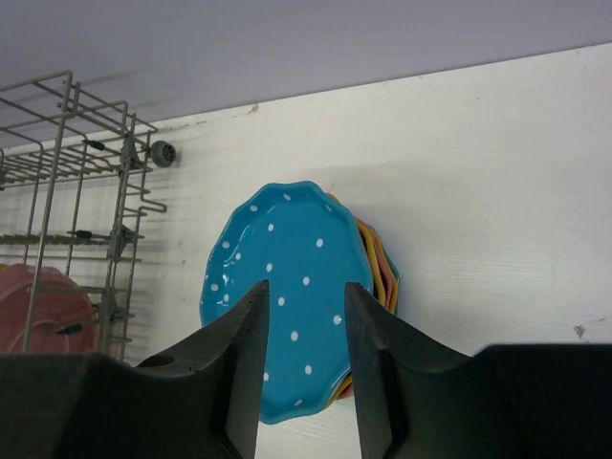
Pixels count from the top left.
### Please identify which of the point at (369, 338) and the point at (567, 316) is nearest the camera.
The point at (369, 338).

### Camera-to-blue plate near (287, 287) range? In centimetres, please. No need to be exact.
32 cm.

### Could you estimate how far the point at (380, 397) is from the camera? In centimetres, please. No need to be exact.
7 cm.

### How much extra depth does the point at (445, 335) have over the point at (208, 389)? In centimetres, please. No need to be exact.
28 cm.

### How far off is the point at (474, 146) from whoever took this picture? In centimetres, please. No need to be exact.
36 cm.

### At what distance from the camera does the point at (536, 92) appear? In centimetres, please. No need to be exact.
34 cm.

